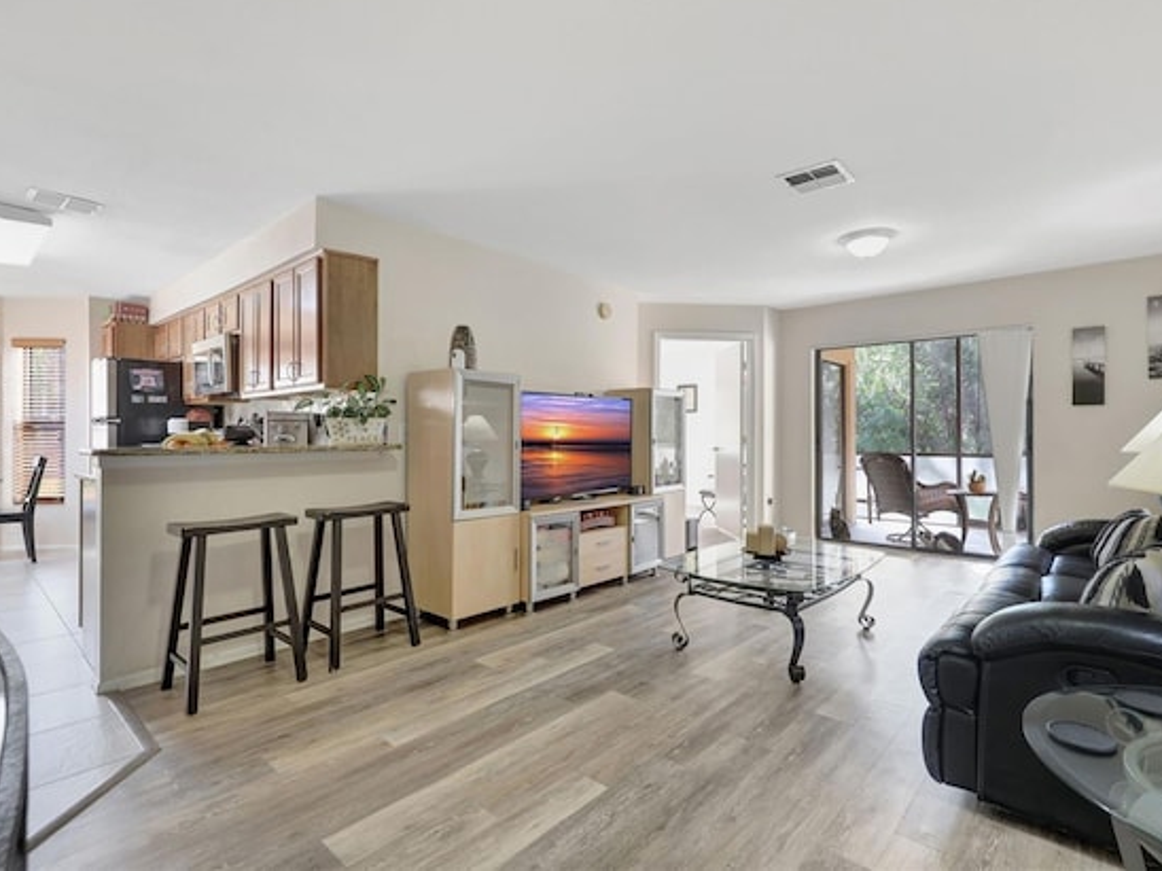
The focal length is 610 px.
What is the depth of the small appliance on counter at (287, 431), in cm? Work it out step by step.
Opposite edges: (262, 428), (313, 428)
Real span ≈ 32.8 cm
Span in the image = 313 − 262 = 51 px
Depth = focal length × real span / span in the image = 610 × 32.8 / 51 = 392.3 cm
